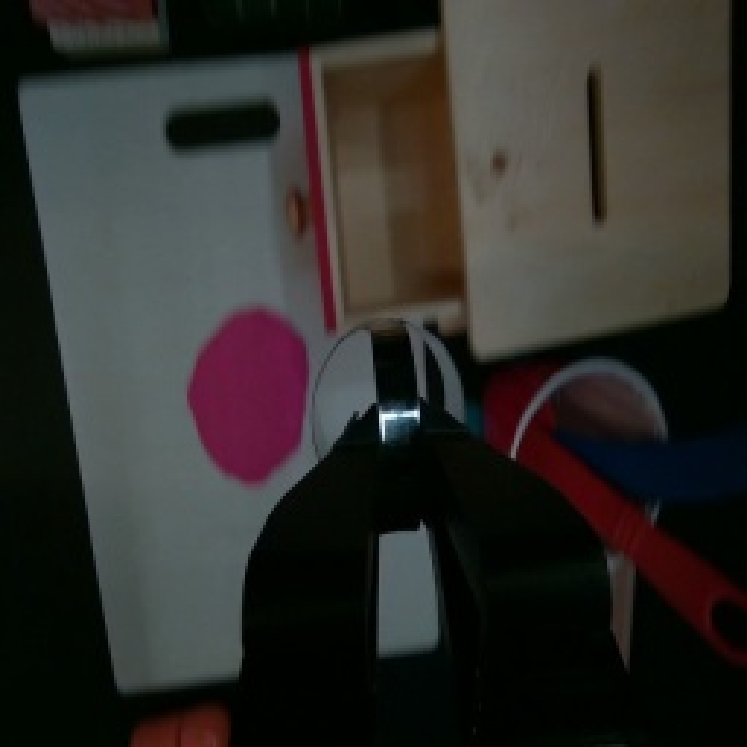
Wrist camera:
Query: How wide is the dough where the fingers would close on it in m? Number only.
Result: 0.09
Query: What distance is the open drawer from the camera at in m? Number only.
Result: 0.33
